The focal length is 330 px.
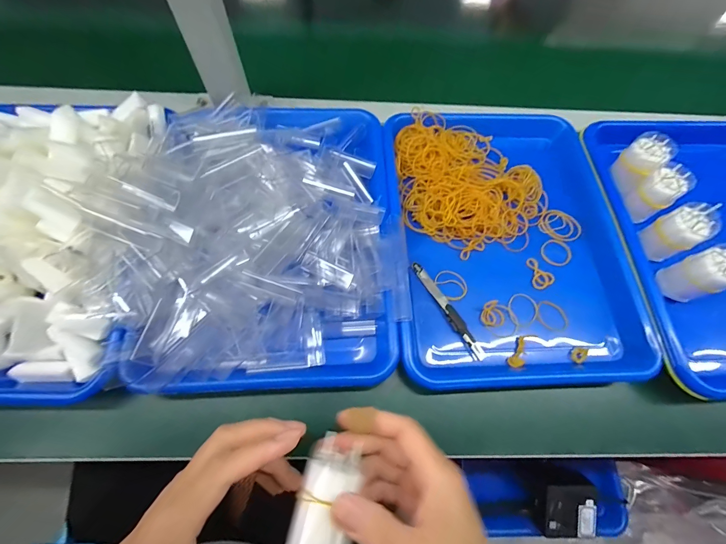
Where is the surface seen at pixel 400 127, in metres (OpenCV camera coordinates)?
(0.048, -0.184, 0.416)

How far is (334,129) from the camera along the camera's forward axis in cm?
41.2

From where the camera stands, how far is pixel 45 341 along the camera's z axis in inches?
11.22

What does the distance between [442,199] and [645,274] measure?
225 mm

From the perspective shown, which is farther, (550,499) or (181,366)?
(550,499)

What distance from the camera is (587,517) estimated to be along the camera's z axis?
1.494 ft

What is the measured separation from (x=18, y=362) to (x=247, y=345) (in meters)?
0.198

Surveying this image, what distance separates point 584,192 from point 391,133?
0.246 m

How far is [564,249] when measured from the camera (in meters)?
0.377

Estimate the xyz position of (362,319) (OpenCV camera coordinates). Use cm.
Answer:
(0.0, 4.8, 33.1)

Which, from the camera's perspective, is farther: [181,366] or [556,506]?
[556,506]

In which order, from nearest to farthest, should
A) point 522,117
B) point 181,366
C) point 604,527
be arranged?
point 181,366, point 522,117, point 604,527

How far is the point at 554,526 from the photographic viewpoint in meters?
0.455

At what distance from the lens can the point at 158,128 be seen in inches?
14.62

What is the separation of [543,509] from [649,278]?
350 mm

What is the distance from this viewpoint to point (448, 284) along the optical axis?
13.96 inches

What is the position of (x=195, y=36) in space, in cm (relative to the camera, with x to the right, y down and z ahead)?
(-18.0, -25.1, 35.0)

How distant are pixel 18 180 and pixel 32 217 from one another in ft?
0.110

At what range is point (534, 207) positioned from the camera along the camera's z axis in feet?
1.286

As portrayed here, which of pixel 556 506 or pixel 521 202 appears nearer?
pixel 521 202

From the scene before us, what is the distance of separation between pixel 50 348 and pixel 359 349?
0.274 m

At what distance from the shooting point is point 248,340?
0.303m

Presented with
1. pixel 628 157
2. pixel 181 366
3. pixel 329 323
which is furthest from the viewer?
pixel 628 157
